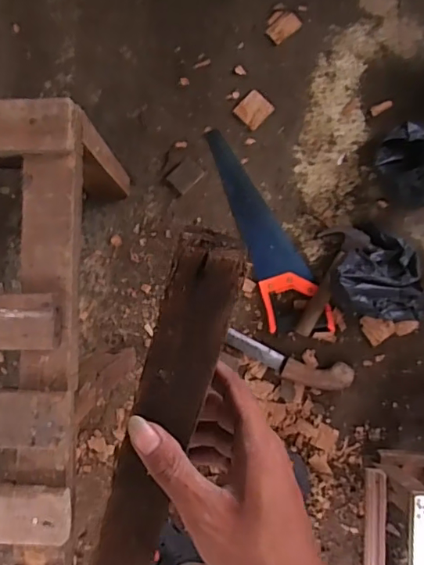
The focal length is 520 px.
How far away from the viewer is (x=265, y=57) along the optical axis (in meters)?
0.985

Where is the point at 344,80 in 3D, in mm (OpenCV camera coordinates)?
(251, -385, 984)

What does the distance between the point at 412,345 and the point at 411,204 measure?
0.262 m

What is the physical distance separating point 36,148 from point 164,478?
1.359 ft

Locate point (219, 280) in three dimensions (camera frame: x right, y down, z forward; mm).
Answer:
(4, -1, 276)

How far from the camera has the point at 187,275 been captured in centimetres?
27.8

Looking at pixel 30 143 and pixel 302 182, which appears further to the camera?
pixel 302 182

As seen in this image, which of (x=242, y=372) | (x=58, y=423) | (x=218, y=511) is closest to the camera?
(x=218, y=511)

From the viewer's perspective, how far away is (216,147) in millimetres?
992

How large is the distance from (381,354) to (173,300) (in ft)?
2.606

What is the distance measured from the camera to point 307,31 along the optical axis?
998mm

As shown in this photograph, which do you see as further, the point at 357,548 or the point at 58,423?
the point at 357,548

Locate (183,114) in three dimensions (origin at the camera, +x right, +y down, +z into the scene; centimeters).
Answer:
(-5.5, -32.4, 99.1)

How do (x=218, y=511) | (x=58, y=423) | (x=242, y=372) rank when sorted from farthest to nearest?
(x=242, y=372) > (x=58, y=423) > (x=218, y=511)

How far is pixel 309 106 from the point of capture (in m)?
0.982

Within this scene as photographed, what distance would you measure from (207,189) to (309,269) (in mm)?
245

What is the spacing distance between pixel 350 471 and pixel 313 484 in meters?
0.077

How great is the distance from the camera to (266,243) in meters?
0.969

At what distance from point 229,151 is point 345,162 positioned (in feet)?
0.731

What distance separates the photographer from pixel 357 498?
99.5cm

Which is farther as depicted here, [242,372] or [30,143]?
[242,372]

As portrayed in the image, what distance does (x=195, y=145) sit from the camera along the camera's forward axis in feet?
3.248

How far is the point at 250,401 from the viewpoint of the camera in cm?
32.1
